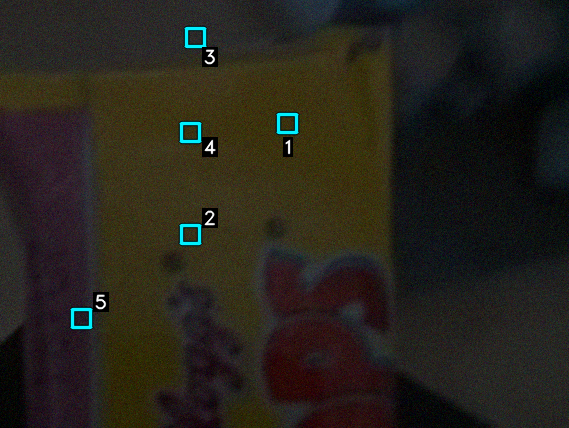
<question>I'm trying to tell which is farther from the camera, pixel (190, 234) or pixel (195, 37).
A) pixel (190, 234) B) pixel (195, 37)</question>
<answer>B</answer>
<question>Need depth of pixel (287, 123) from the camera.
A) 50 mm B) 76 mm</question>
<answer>B</answer>
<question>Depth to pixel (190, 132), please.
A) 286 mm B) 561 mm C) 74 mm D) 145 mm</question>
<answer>C</answer>
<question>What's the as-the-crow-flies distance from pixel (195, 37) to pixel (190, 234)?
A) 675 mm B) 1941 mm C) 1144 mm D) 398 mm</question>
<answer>D</answer>
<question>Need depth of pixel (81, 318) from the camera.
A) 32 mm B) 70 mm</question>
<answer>B</answer>
